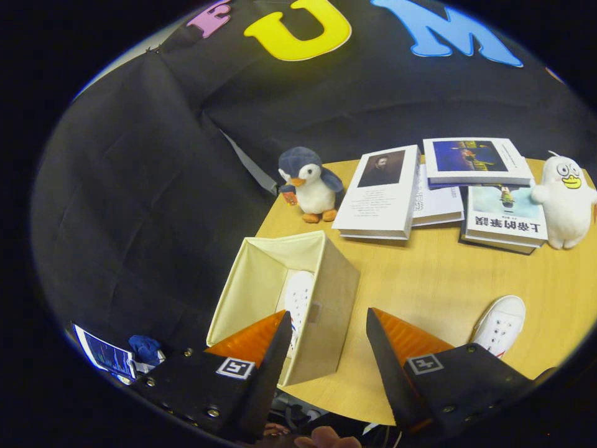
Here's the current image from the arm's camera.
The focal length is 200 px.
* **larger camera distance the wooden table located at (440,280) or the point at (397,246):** The point at (397,246)
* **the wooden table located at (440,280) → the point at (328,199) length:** 34.2 centimeters
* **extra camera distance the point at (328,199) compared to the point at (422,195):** 14.1 centimeters
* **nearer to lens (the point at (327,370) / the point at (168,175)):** The point at (327,370)
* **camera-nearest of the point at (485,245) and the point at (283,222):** The point at (485,245)
